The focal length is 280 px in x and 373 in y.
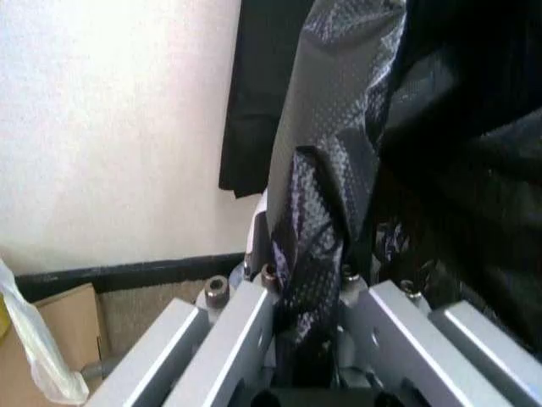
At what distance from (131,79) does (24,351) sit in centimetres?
29.1

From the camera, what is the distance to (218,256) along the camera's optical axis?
50.6cm

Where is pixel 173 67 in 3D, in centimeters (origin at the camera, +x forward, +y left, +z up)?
(29.2, 10.3, 11.1)

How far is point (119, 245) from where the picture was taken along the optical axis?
1.420ft

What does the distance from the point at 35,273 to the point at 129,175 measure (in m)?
0.211

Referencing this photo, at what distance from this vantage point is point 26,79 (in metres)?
0.260

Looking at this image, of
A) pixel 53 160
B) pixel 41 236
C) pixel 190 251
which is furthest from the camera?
pixel 190 251

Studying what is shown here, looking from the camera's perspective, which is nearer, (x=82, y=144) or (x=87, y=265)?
(x=82, y=144)

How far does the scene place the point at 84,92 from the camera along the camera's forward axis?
11.13 inches

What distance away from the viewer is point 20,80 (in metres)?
0.259

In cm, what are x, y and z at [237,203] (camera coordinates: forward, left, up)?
(44.2, 5.1, 0.4)

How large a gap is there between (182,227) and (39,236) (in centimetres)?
19.0

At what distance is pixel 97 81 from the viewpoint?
28.0 cm

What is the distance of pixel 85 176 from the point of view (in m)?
0.344

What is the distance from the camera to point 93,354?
0.372m

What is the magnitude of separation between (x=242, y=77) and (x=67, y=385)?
339 mm

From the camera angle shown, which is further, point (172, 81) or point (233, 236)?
point (233, 236)

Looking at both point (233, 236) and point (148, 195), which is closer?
point (148, 195)

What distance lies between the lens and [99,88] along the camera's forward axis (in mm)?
285

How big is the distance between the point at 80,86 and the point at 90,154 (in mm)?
71

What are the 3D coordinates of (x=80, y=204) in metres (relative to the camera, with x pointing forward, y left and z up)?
(0.366, 0.254, 0.002)

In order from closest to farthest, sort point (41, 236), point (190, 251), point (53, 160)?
1. point (53, 160)
2. point (41, 236)
3. point (190, 251)

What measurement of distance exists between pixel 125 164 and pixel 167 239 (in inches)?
5.15
